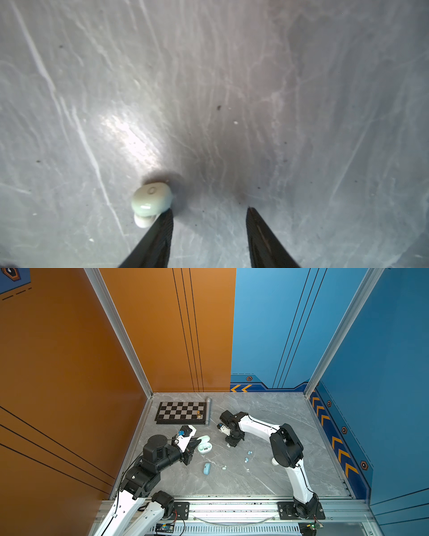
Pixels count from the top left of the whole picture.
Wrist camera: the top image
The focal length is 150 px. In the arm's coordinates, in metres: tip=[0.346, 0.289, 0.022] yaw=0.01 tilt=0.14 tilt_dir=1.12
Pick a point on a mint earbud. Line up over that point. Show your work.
Mint earbud: pixel (152, 201)
Spot straight below the gripper: (207, 208)
Gap right in the image ≈ -0.031 m
Gap up in the image ≈ 0.016 m
Image right, in the arm's axes = (cos(yaw), sin(yaw)) = (cos(0.01), sin(0.01)) = (1.000, 0.010)
Image up, in the arm's axes = (-sin(yaw), cos(yaw)) = (-0.010, 1.000)
Move = gap right · image right + gap up · image up = -0.031 · (1.000, 0.010) + 0.016 · (-0.010, 1.000) = (-0.031, 0.016) m
Goal = tip + move = (0.346, 0.289) + (-0.031, 0.016) = (0.315, 0.305) m
Length of the move = √((-0.031)² + 0.016²) = 0.035 m
Lined up to begin with (within 0.02 m)? 0.035 ≥ 0.02, so no
